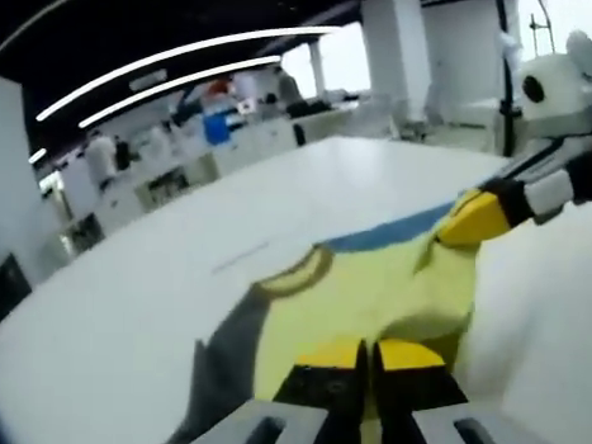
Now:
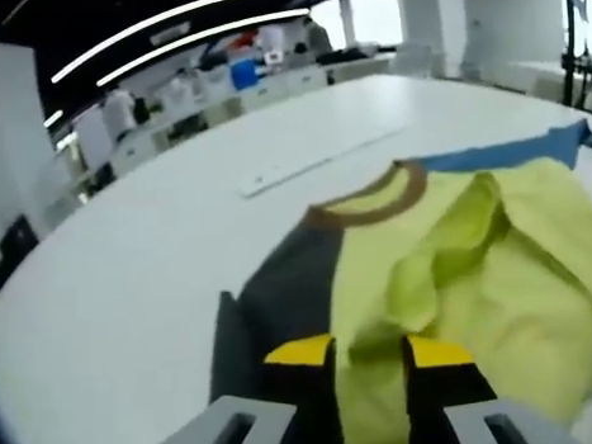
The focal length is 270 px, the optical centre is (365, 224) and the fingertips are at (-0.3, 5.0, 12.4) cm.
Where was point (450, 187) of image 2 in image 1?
[350, 265]
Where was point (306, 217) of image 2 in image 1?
[249, 291]
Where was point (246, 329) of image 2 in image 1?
[214, 370]
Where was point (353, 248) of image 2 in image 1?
[276, 316]
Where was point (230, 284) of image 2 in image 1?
[200, 336]
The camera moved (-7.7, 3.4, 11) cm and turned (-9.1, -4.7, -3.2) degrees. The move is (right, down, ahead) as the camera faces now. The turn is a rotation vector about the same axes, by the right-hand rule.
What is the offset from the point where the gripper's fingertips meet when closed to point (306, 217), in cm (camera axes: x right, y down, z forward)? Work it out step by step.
Same point in image 1: (249, 291)
Lens distortion: too large to triangulate
Estimated depth ≈ 23.8 cm
Right of the camera = (x - centre x) * depth / focal length = (306 - 365) * 23.8 / 270 = -5.2 cm
Down from the camera = (y - centre y) * depth / focal length = (217 - 224) * 23.8 / 270 = -0.6 cm
Offset = (right, down, depth) - fingertips = (-5.2, -0.6, 23.8) - (-0.3, 5.0, 12.4) = (-4.9, -5.6, 11.4) cm
Between the fingers? no
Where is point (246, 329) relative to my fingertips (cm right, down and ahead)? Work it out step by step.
Same point in image 1: (214, 370)
Lens distortion: too large to triangulate
Estimated depth ≈ 13.8 cm
Right of the camera ≈ -7.0 cm
Down from the camera ≈ 6.1 cm
Offset = (right, down, depth) - fingertips = (-7.0, 6.1, 13.8) - (-0.3, 5.0, 12.4) = (-6.7, 1.1, 1.4) cm
Between the fingers? no
